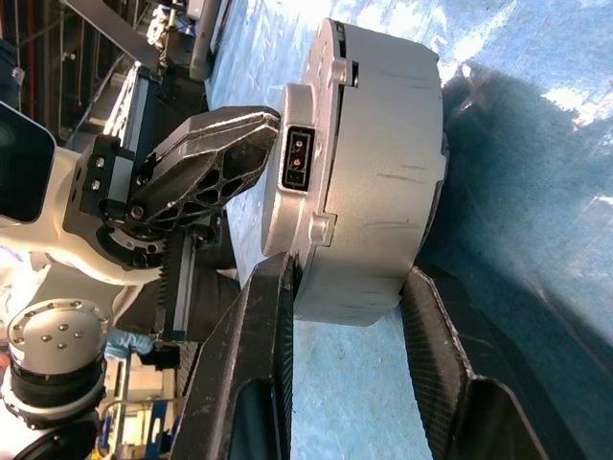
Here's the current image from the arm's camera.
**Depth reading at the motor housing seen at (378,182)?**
0.080 m

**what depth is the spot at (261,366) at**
0.061 m

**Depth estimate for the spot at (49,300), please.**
0.220 m

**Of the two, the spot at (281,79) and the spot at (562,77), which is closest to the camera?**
the spot at (562,77)

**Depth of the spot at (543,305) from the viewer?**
0.081 m

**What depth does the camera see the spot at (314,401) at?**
0.156 m

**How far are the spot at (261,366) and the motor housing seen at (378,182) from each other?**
0.044 m

